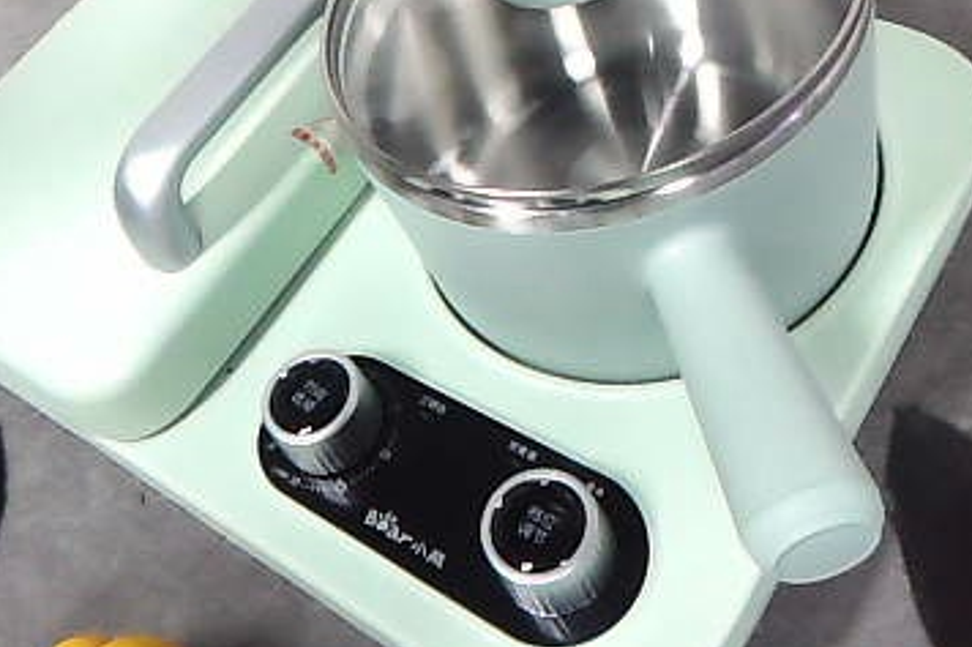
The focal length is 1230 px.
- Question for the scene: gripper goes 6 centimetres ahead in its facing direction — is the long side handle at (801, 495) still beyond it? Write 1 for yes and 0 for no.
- 1
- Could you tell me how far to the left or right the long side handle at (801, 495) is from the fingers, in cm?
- Right by 7.6 centimetres.
